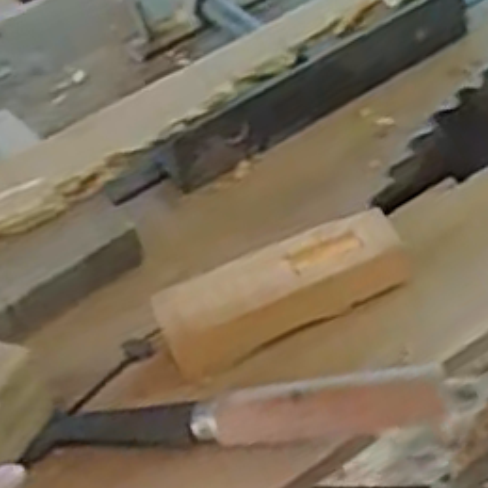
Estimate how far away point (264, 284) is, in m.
0.65
